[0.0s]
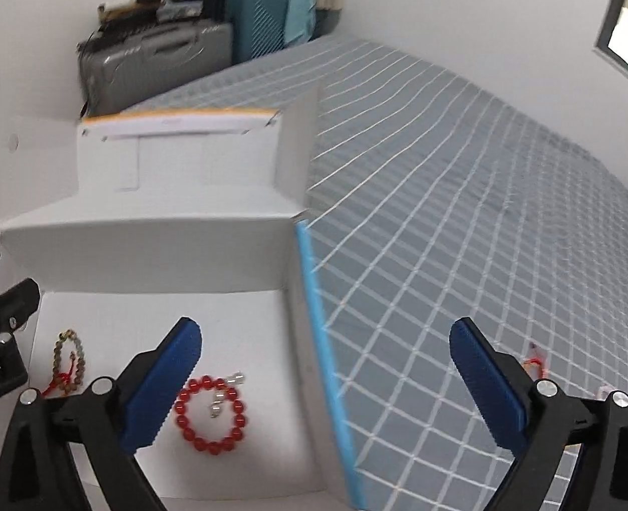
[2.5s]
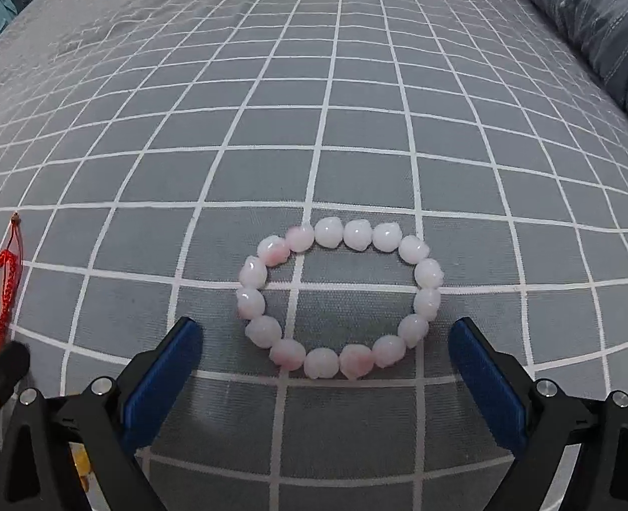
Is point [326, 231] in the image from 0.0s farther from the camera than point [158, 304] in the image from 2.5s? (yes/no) yes
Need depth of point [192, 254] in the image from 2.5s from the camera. 0.123 m
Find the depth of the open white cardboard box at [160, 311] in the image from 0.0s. 0.309 m
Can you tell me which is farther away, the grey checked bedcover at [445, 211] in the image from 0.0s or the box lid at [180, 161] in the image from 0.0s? the grey checked bedcover
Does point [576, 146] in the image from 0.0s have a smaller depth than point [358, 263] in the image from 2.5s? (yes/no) no
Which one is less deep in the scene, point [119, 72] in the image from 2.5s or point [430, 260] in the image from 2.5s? point [430, 260] in the image from 2.5s
